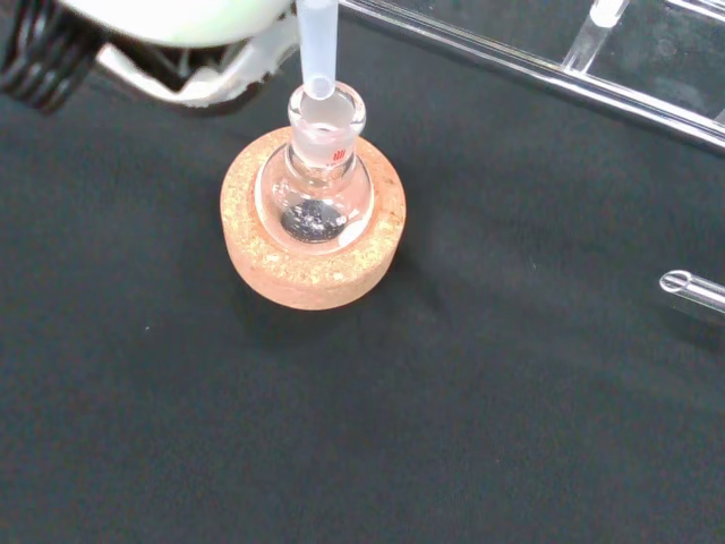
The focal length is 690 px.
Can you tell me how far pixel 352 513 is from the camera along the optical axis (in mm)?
274

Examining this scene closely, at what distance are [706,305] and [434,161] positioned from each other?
0.145 metres

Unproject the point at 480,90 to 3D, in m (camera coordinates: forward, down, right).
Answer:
(0.369, -0.097, 0.061)

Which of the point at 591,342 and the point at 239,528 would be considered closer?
the point at 239,528

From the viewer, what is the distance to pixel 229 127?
339 mm

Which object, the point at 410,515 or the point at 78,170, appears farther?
the point at 78,170

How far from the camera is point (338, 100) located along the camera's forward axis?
24.1cm

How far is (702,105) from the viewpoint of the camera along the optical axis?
38.2cm

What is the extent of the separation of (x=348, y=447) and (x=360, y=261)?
77 millimetres

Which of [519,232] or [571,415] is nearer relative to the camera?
[571,415]

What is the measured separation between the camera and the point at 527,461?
0.291m

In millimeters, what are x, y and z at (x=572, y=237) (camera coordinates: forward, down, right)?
(339, -17, 101)

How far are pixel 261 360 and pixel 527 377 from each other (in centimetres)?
11.7

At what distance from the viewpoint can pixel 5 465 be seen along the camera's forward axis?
26.6 centimetres

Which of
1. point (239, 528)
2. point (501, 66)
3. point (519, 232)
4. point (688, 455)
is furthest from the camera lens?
point (501, 66)

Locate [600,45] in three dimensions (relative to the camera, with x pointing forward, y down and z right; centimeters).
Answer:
(38.9, -12.7, 13.1)

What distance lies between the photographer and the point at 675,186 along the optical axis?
0.359 meters

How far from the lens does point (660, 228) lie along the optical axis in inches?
13.67

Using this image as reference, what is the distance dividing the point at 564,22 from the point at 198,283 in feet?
0.831

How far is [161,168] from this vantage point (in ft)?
1.068

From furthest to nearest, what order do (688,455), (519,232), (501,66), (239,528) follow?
(501,66), (519,232), (688,455), (239,528)

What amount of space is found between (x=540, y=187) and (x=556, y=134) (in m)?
0.035

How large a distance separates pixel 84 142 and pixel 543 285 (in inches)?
8.86
